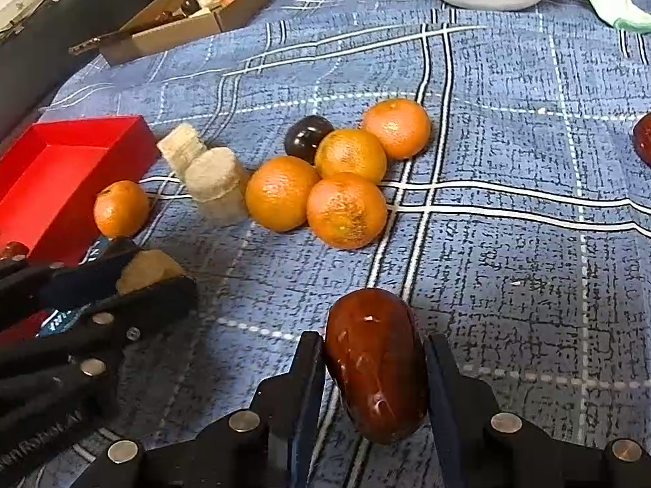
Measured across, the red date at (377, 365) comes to 2.6 centimeters.
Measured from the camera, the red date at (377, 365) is 10.1 centimeters away.
